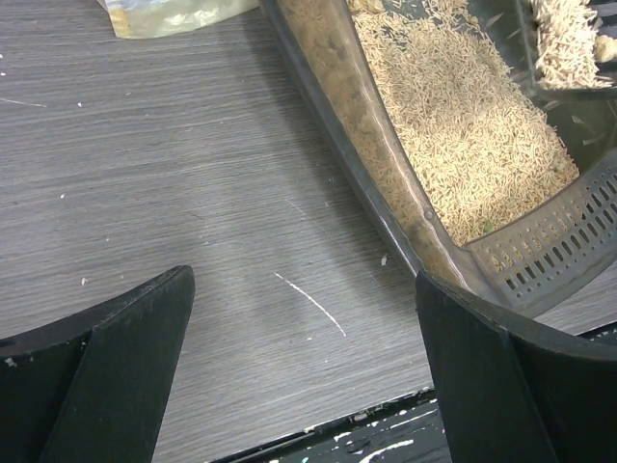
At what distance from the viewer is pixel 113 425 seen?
8.8 centimetres

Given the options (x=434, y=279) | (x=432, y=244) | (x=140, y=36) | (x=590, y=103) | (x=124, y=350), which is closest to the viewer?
(x=124, y=350)

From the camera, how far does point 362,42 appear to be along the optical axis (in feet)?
1.126

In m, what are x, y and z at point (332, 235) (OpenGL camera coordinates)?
(0.020, -0.002, -0.322)

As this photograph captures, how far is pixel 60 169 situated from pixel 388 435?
333 millimetres

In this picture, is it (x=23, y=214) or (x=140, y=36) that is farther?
(x=140, y=36)

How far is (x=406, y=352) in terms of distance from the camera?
12.79 inches

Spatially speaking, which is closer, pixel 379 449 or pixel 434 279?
pixel 434 279

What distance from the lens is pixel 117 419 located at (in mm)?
90

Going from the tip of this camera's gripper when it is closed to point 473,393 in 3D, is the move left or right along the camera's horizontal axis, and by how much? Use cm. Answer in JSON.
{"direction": "right", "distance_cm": 4.5}

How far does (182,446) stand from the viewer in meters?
0.274

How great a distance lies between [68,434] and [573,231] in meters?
0.337

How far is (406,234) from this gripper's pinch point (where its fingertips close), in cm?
13.7

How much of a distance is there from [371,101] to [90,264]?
0.759ft

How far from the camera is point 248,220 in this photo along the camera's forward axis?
307mm

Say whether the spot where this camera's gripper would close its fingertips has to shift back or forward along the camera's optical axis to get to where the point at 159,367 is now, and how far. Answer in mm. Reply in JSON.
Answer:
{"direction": "back", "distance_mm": 34}

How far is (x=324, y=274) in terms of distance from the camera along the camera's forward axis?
12.46 inches

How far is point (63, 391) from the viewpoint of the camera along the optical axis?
0.228 feet

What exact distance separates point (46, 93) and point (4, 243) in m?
0.117

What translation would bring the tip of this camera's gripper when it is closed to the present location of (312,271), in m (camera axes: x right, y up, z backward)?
(0.006, -0.015, -0.165)

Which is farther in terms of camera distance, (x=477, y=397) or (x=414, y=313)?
(x=414, y=313)

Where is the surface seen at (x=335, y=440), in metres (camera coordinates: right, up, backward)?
(0.022, -0.166, -0.300)

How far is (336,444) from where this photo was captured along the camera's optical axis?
0.982 ft

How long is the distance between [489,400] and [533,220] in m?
0.242

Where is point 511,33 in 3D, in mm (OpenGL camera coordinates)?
(216, 213, -398)

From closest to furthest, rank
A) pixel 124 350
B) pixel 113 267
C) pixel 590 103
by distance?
pixel 124 350 < pixel 113 267 < pixel 590 103

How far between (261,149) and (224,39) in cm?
10.2
